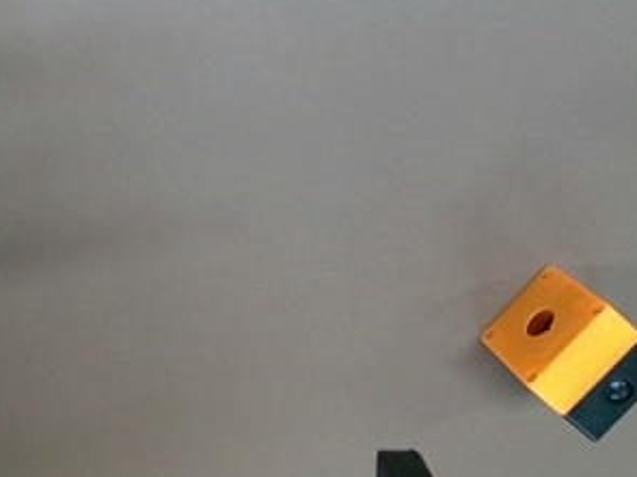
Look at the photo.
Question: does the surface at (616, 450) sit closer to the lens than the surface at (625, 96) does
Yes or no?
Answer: no

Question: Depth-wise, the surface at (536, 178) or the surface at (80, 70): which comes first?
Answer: Between the surface at (536, 178) and the surface at (80, 70), the one closer to the camera is the surface at (80, 70).

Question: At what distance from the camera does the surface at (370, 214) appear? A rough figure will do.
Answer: The range from the camera to the surface at (370, 214) is 57 centimetres.

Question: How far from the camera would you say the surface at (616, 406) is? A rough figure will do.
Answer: The z-distance from the camera to the surface at (616, 406) is 57 centimetres.

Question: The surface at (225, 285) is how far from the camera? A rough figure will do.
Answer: The photo places the surface at (225, 285) at a depth of 57 centimetres.

